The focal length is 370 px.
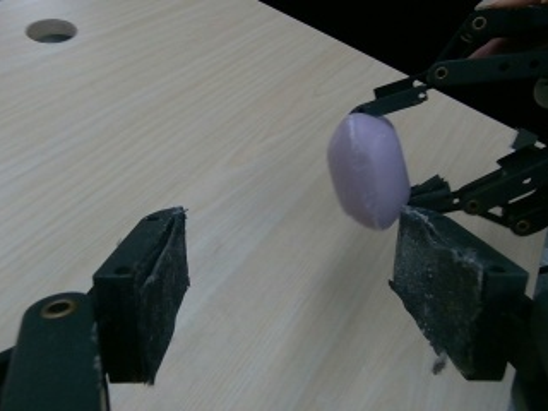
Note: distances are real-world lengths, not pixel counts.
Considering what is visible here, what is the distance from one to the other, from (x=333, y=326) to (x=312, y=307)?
0.059ft

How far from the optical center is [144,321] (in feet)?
0.23

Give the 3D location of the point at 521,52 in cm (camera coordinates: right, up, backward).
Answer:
(10.4, 6.5, -15.8)

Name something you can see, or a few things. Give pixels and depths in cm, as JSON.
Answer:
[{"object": "soap", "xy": [369, 172], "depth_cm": 15.5}]

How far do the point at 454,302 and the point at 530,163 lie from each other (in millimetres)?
122

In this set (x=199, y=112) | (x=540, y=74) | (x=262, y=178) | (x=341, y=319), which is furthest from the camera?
(x=199, y=112)

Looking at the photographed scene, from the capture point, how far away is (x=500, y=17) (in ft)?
0.50

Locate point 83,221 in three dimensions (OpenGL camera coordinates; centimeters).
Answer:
(-13.6, -1.2, -26.0)

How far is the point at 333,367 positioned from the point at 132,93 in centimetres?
29.9

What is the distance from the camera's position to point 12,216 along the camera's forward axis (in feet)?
0.83

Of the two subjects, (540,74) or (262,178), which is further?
(262,178)

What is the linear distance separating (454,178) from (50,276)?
1.151 feet

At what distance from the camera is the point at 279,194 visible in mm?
310

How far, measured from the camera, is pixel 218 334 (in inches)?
9.04

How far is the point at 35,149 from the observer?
0.29 meters

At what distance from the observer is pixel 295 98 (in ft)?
1.31

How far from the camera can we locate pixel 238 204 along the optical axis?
0.968ft

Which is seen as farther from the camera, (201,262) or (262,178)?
(262,178)
